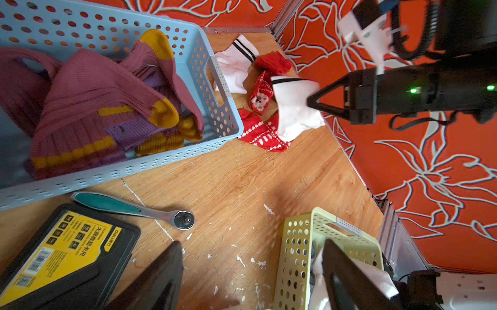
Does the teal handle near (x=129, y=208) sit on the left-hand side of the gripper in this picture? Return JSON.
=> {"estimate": true}
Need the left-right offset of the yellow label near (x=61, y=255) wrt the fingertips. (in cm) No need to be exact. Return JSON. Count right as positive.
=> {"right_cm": -19}
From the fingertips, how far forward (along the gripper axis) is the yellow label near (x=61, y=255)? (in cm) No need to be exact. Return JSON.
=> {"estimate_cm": 5}
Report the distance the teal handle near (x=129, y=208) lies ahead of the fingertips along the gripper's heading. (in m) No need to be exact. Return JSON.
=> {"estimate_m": 0.11}
